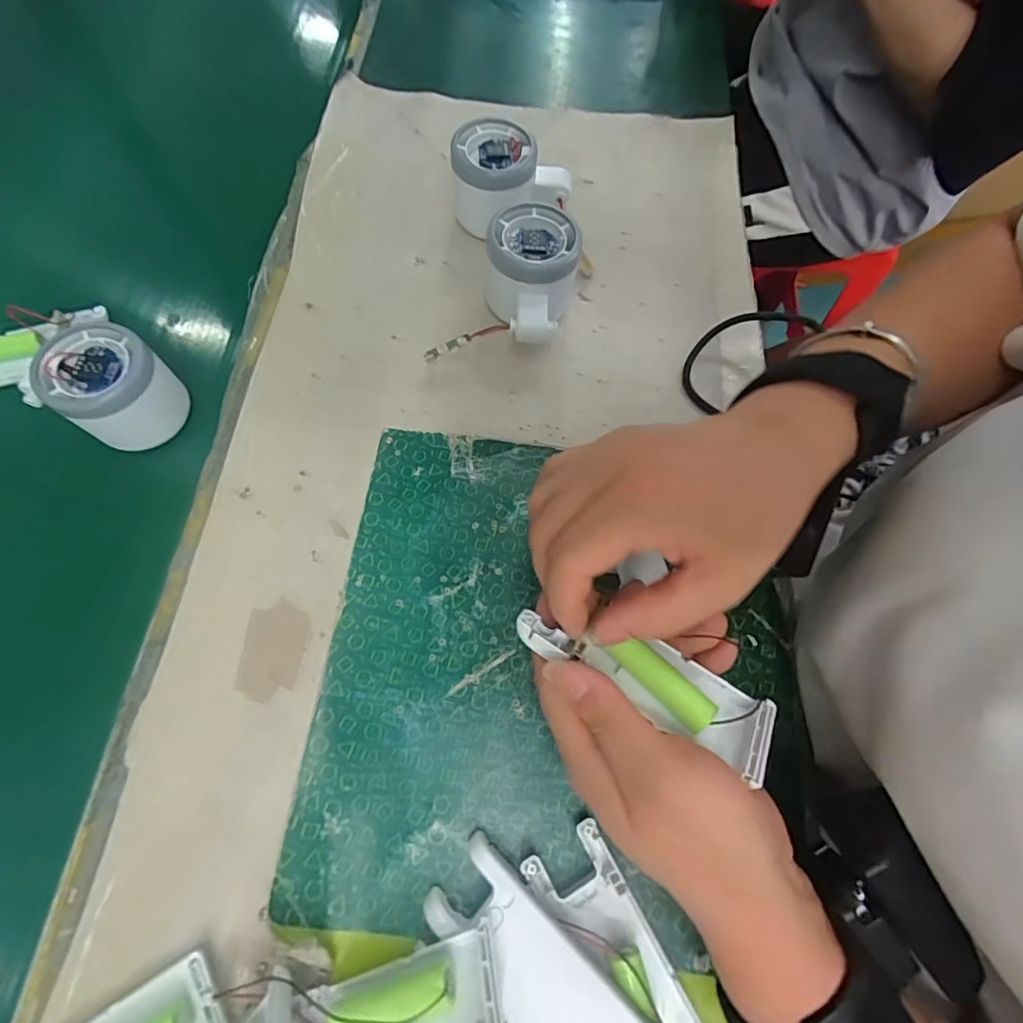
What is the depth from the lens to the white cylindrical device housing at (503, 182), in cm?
35.4
